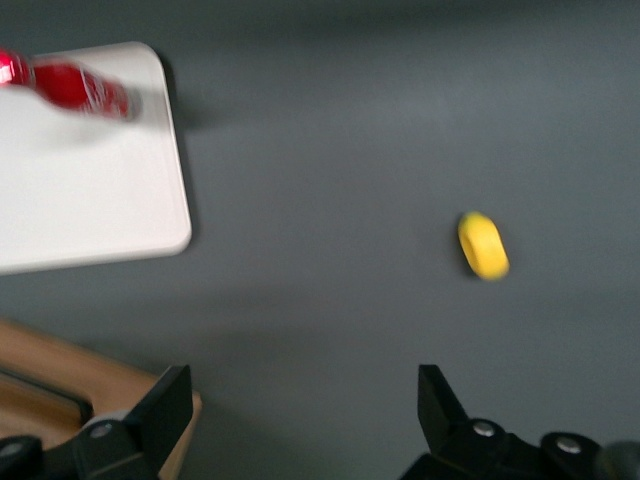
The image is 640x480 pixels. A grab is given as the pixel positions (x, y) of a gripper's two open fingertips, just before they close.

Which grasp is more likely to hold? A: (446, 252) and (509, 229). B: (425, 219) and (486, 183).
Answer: A

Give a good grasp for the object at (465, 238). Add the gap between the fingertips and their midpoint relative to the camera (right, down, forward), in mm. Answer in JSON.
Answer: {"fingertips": [[450, 252], [505, 230]], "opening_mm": 75, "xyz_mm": [198, 1, 498]}

